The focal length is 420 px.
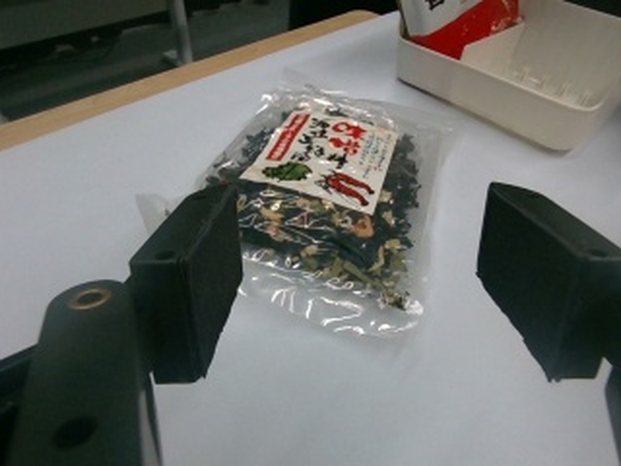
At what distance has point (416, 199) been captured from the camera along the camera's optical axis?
31.6cm

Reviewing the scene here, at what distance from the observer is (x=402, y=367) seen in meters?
0.236

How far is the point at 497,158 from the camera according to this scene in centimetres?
38.7

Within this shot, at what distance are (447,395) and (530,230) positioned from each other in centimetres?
17.0

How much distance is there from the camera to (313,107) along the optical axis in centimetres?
39.7

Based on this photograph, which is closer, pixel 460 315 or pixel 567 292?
pixel 567 292

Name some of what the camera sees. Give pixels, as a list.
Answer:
- bin [594,96]

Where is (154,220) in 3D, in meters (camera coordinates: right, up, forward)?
(-0.096, 0.008, 0.265)

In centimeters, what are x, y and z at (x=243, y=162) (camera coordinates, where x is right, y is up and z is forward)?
(-5.1, 5.5, 33.0)

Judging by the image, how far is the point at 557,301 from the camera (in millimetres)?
77

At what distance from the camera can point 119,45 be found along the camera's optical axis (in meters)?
2.047

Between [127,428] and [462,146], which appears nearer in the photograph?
[127,428]

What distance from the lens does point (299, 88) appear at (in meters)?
0.446

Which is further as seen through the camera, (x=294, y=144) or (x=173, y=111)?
(x=173, y=111)

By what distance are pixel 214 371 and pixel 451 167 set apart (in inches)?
10.40

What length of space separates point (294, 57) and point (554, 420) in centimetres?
46.1

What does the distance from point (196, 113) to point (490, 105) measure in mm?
290

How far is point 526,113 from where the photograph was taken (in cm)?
38.6
